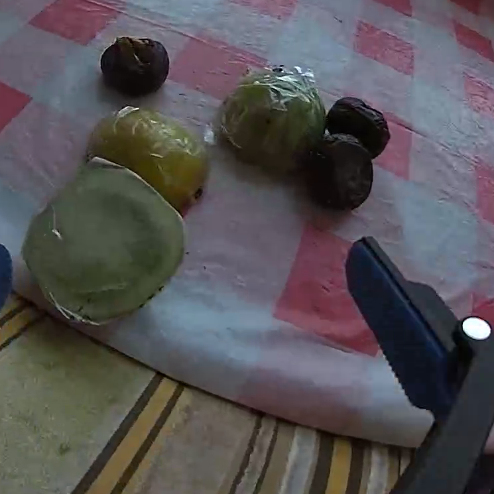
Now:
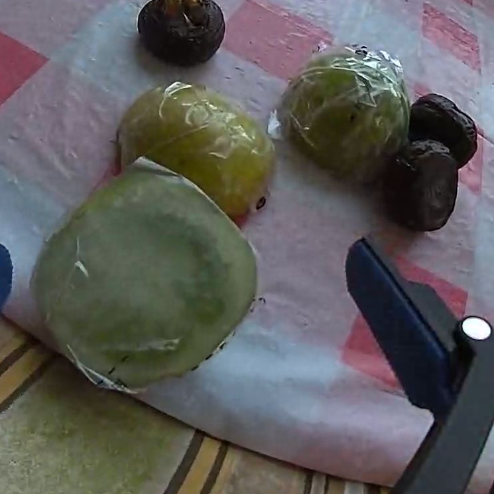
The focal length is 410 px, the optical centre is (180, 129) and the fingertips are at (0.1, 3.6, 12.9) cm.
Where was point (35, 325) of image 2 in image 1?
[28, 288]
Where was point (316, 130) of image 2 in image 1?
[240, 134]
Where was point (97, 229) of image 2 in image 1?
[67, 206]
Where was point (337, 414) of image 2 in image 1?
[274, 359]
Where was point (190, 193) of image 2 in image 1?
[131, 179]
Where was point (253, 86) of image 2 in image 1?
[195, 107]
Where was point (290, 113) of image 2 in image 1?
[220, 123]
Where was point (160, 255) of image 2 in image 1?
[112, 223]
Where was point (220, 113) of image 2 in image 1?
[158, 126]
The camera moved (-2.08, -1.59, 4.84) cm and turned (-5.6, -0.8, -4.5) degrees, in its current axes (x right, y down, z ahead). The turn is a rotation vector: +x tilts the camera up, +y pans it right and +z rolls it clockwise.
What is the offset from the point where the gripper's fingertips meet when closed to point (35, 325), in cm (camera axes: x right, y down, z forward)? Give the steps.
In image 1: (28, 288)
Lens distortion: large, but it has little effect on this depth
Without the rotation = (28, 288) rotated by (5.6, 0.8, 4.5) degrees = (29, 231)
Shift in y = 231 - 325 = -94 px
Pixels from centre = 231 - 129 = 102 px
Depth = (focal length * move down - pixels from centre * move ahead) / shift = (410 * (-1.59) - 102 * 4.84) / (-94) = (-651.9 - 493.68) / (-94) = -1145.58 / (-94) = 12.2 cm
Right of the camera ≈ -4.9 cm
Down from the camera ≈ 6.7 cm
From the fingertips = (right, down, depth) - fingertips = (-4.9, 6.7, 12.2) - (0.1, 3.6, 12.9) = (-5.0, 3.1, -0.7) cm
Would the fingertips close on that exact spot? no
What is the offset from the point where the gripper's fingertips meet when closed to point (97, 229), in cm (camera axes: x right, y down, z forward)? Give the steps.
In image 1: (67, 206)
Lens distortion: small
Without the rotation = (67, 206) rotated by (5.6, 0.8, 4.5) degrees = (70, 156)
Shift in y = 156 - 229 = -73 px
Pixels from centre = 156 - 129 = 27 px
Depth = (focal length * move down - pixels from centre * move ahead) / shift = (410 * (-1.59) - 27 * 4.84) / (-73) = (-651.9 - 130.68) / (-73) = -782.58 / (-73) = 10.7 cm
Right of the camera = (x - centre x) * depth / focal length = (97 - 180) * 10.7 / 410 = -2.2 cm
Down from the camera = (y - centre y) * depth / focal length = (229 - 129) * 10.7 / 410 = 2.6 cm
From the fingertips = (right, down, depth) - fingertips = (-2.2, 2.6, 10.7) - (0.1, 3.6, 12.9) = (-2.3, -1.0, -2.2) cm
Would the fingertips close on that exact spot? maybe
